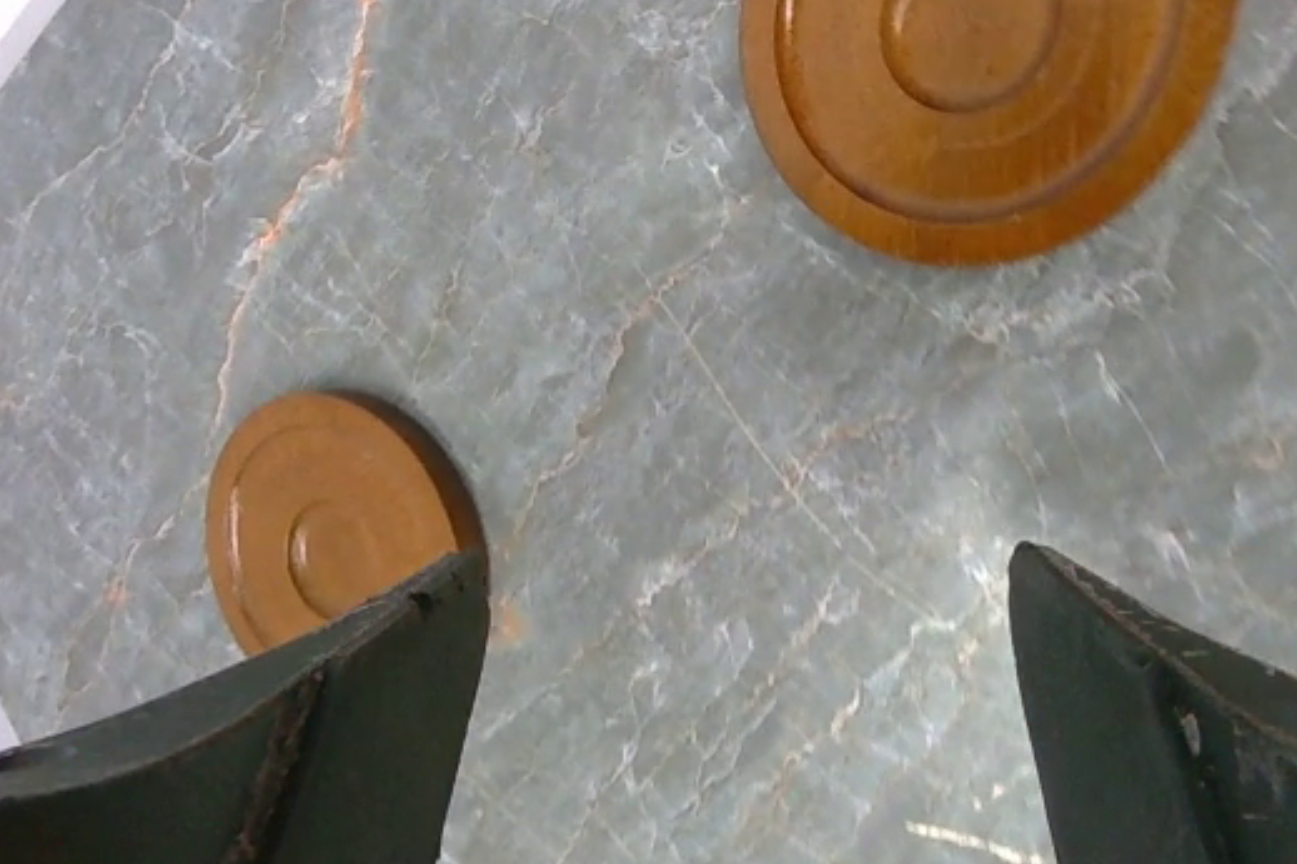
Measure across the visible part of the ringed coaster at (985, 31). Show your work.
True size ≈ 10.6 cm
Opposite edges: (742, 55), (1223, 55)
Apparent size = 1223 − 742 = 481 px
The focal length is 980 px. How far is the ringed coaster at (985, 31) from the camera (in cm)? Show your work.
Depth = focal length × true size / apparent size = 980 × 10.6 / 481 = 21.6 cm
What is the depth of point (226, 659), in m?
0.35
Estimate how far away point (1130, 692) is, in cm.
10.0
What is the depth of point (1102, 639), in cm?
10.8
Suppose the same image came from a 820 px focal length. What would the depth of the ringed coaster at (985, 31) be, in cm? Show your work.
Depth = focal length × true size / apparent size = 820 × 10.6 / 481 = 18.1 cm
